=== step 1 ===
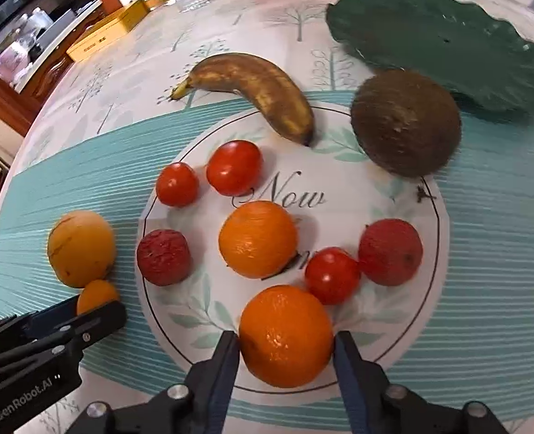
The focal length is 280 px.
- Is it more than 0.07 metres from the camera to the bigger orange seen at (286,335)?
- Yes.
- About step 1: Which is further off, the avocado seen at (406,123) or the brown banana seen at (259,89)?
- The brown banana.
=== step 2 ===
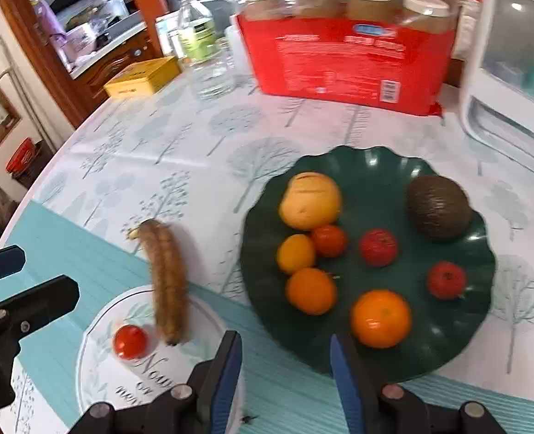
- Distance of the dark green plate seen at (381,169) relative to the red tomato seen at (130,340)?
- 0.312 metres.
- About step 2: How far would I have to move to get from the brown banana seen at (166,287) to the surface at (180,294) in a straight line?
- 0.014 metres.
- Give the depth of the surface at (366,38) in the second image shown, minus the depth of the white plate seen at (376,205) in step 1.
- 0.133 metres.
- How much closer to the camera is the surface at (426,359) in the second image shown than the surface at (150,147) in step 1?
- 0.063 metres.
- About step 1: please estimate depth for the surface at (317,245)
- 0.155 metres.
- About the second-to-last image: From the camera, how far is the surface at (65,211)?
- 0.239 metres.
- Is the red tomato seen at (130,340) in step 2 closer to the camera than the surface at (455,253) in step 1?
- No.
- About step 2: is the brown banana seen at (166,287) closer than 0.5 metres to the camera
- Yes.
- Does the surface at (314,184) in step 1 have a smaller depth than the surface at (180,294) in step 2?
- Yes.
